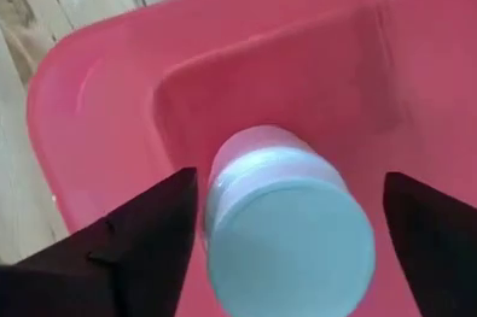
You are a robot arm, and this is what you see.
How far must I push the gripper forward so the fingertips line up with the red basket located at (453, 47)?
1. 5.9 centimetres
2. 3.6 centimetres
1
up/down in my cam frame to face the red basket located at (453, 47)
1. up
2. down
1
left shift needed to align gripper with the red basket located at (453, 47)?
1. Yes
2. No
2
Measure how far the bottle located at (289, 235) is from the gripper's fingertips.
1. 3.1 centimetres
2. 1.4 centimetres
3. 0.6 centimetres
1
